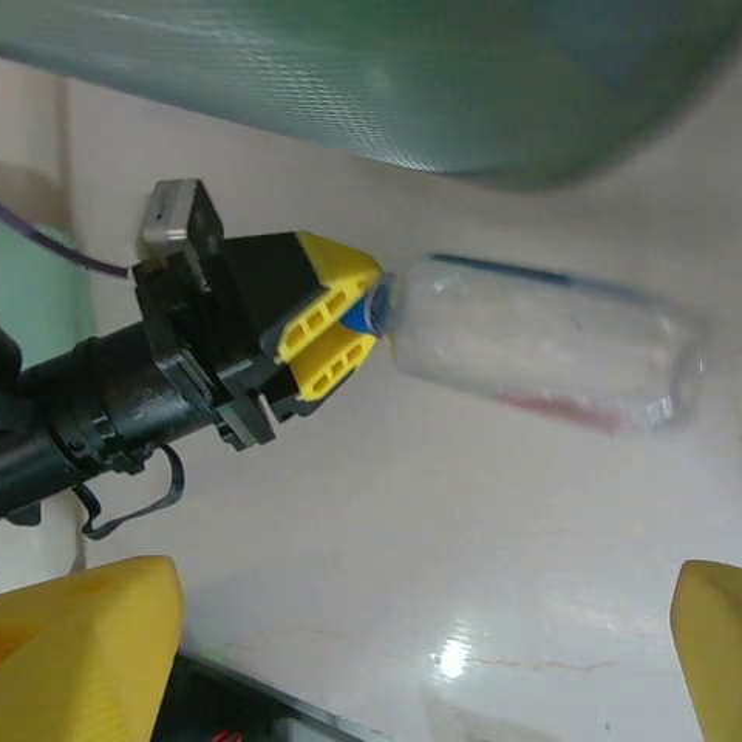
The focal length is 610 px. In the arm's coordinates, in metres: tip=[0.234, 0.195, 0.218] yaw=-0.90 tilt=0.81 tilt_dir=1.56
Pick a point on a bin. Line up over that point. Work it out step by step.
Bin: at (391, 62)
Where the gripper would land: (734, 457)
Error right in the picture ~ -0.050 m
Error up in the picture ~ 0.116 m
Picture right, in the arm's axes = (cos(yaw), sin(yaw)) = (cos(-0.90), sin(-0.90)) = (0.622, -0.783)
Picture up, in the arm's axes = (-sin(yaw), cos(yaw)) = (0.783, 0.622)
Move = error right * picture right + error up * picture up = -0.050 * (0.622, -0.783) + 0.116 * (0.783, 0.622) = (0.060, 0.111) m
Goal = tip + move = (0.234, 0.195) + (0.060, 0.111) = (0.294, 0.306) m
Distance to move = sqrt(0.060**2 + 0.111**2) = 0.126 m
Already lined up (within 0.02 m)? 0.126 >= 0.02, so no
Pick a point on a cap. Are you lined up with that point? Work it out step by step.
Cap: at (365, 309)
Where the gripper would land: (734, 457)
Error right in the picture ~ -0.145 m
Error up in the picture ~ 0.064 m
Picture right, in the arm's axes = (cos(yaw), sin(yaw)) = (cos(-0.90), sin(-0.90)) = (0.622, -0.783)
Picture up, in the arm's axes = (-sin(yaw), cos(yaw)) = (0.783, 0.622)
Move = error right * picture right + error up * picture up = -0.145 * (0.622, -0.783) + 0.064 * (0.783, 0.622) = (-0.040, 0.153) m
Goal = tip + move = (0.234, 0.195) + (-0.040, 0.153) = (0.194, 0.348) m
Distance to move = sqrt((-0.040)**2 + 0.153**2) = 0.158 m
Lined up (within 0.02 m)? 0.158 >= 0.02, so no
